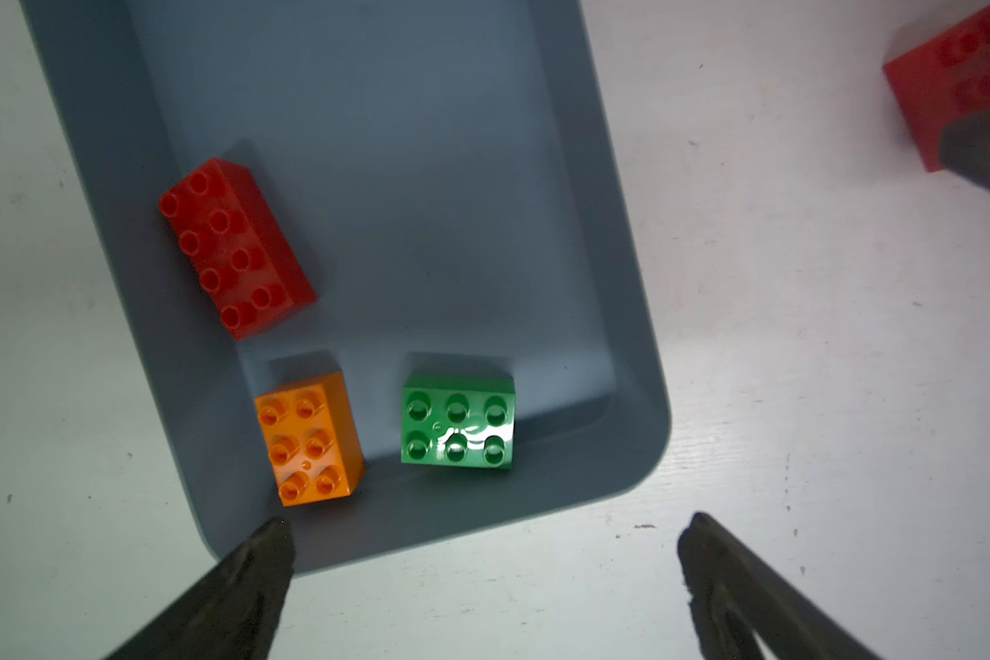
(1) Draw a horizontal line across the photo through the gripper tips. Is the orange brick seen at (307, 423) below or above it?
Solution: above
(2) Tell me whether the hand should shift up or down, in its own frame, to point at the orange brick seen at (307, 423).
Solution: down
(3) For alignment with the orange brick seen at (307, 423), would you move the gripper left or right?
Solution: left
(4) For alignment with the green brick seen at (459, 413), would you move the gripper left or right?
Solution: left
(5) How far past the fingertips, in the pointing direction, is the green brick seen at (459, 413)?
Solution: about 68 millimetres
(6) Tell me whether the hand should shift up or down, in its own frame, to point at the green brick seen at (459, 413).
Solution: down
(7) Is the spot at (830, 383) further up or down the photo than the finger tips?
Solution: up
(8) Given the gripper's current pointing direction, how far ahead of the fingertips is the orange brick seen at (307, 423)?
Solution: about 69 millimetres
